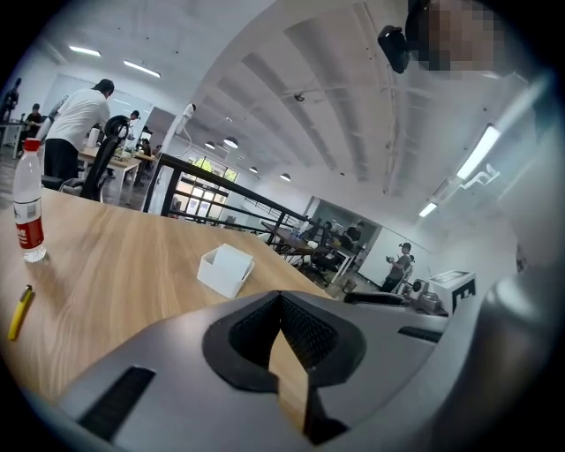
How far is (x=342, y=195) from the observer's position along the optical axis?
15.668 ft

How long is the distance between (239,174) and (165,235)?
5.913 metres

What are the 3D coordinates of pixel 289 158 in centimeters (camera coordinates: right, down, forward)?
(36.8, -290.3, 527.1)

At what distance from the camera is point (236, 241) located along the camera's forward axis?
664mm

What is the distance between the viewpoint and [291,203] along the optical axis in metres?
5.363

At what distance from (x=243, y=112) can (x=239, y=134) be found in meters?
1.242

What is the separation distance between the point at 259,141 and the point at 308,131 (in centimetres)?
218.5

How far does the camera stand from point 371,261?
4123 mm

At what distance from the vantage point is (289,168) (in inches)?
218.61

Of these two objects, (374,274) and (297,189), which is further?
(297,189)

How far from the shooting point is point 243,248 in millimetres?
628

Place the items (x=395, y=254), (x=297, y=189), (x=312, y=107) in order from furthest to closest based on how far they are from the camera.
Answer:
(x=297, y=189) → (x=395, y=254) → (x=312, y=107)

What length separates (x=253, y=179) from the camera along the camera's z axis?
5.653 m

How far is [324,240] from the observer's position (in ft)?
7.519

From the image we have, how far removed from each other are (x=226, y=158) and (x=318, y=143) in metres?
4.061

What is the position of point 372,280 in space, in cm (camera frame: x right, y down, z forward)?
(327.0, 191.6, 401.3)

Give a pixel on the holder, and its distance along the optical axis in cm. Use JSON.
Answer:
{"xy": [218, 278], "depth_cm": 30.2}

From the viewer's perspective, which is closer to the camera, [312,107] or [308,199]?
[312,107]
